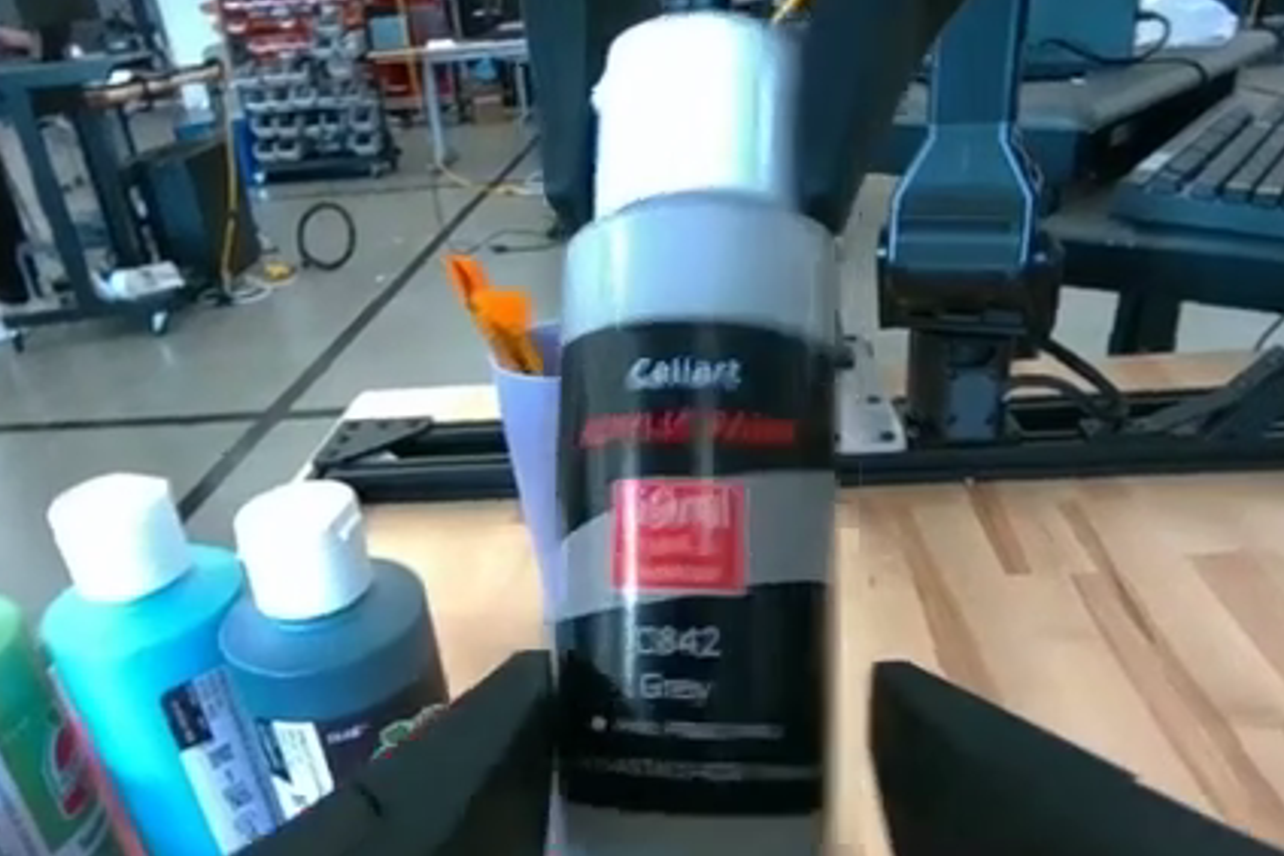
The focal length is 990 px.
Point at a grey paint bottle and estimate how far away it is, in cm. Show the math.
Location: (699, 271)
Edge pixels: (560, 464), (830, 464)
Apparent span = 830 - 560 = 270 px
Actual span ≈ 3.0 cm
Depth = focal length · actual span / apparent span = 990 · 3.0 / 270 = 11.0 cm
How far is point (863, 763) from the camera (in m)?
0.37
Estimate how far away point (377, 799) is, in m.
0.07
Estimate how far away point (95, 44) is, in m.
3.63
